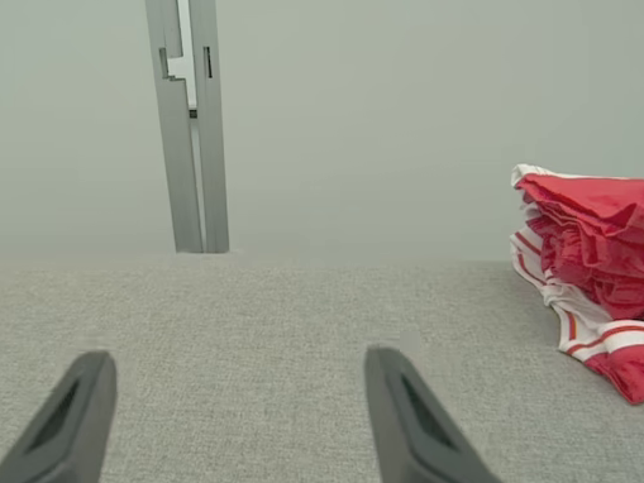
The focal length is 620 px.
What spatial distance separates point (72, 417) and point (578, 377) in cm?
32.0

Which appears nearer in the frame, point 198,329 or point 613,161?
point 198,329

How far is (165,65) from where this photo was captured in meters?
0.776

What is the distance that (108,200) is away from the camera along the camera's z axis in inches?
33.06

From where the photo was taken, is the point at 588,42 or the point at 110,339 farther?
the point at 588,42

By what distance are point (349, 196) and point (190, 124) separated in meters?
0.223

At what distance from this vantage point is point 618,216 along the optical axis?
1.158 ft

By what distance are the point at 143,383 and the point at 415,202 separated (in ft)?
1.842

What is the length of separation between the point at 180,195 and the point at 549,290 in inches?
20.97

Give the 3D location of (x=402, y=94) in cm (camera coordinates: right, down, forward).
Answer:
(9.1, -17.0, 78.4)

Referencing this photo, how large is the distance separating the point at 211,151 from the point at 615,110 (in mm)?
471

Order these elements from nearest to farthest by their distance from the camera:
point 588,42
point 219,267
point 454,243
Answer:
point 219,267, point 588,42, point 454,243

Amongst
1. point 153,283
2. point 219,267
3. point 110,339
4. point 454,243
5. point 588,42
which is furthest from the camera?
point 454,243

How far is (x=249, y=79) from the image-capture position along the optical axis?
0.779 meters

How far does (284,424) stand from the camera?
11.95 inches

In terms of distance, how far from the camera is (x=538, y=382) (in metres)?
0.345

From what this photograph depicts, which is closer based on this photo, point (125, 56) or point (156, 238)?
point (125, 56)

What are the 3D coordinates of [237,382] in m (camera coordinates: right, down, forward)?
(-0.045, 0.077, 0.333)

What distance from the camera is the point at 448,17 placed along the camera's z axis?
0.753m

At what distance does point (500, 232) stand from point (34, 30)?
0.635 m

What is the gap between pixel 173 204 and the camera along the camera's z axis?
2.763ft

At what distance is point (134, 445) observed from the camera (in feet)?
0.934

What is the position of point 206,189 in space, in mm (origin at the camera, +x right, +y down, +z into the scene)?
(-153, -70, 832)
